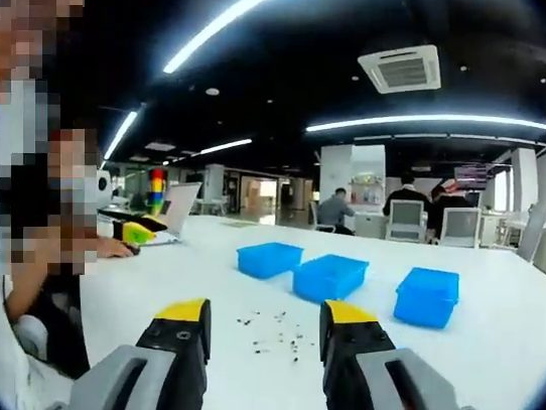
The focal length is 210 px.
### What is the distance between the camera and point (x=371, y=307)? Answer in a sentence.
It's about 0.34 m away.

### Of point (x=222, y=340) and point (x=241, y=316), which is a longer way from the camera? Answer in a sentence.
Point (x=241, y=316) is further away.

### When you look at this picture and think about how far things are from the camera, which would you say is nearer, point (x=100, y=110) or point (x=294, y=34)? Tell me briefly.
Point (x=294, y=34), I think.

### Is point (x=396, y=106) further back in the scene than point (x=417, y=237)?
Yes

